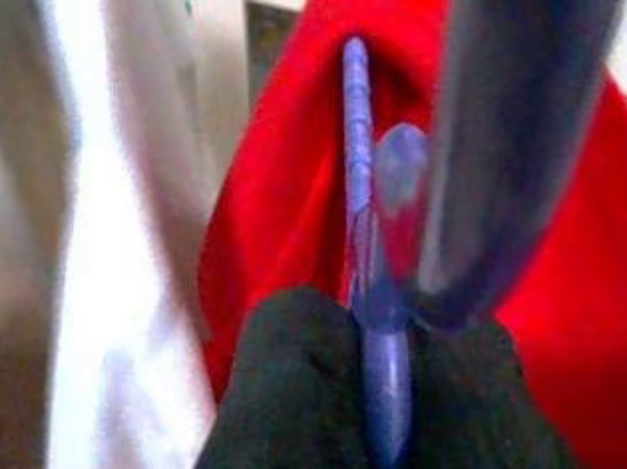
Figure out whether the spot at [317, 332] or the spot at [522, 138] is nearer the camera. Between the spot at [522, 138] and the spot at [317, 332], the one more in the foreground is the spot at [522, 138].
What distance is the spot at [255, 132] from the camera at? In this image, the depth of the spot at [255, 132] is roughly 147 mm.
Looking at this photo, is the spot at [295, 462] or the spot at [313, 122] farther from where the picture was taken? Measured from the camera, the farther of the spot at [295, 462] and the spot at [313, 122] is the spot at [313, 122].
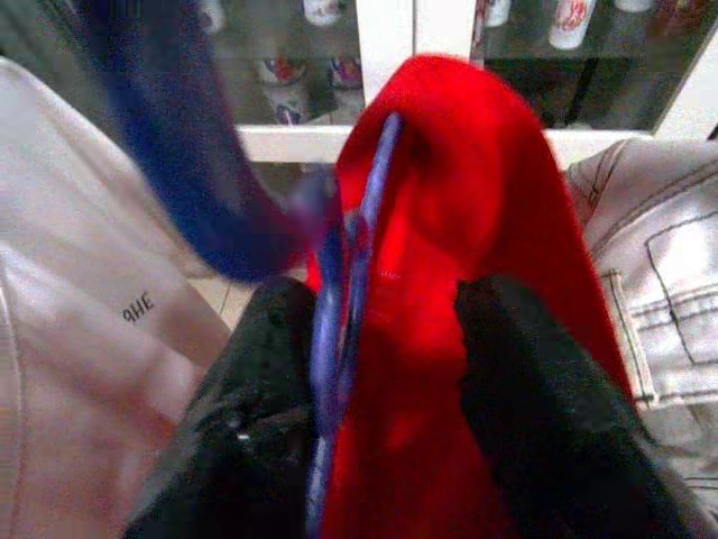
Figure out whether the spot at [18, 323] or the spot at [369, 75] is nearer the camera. Between the spot at [369, 75] and the spot at [18, 323], the one more in the foreground is the spot at [18, 323].
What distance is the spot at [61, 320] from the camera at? In this image, the depth of the spot at [61, 320] is roughly 242 mm.
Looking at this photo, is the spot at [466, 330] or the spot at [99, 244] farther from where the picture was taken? Measured from the camera, the farther of the spot at [466, 330] and the spot at [99, 244] is the spot at [99, 244].
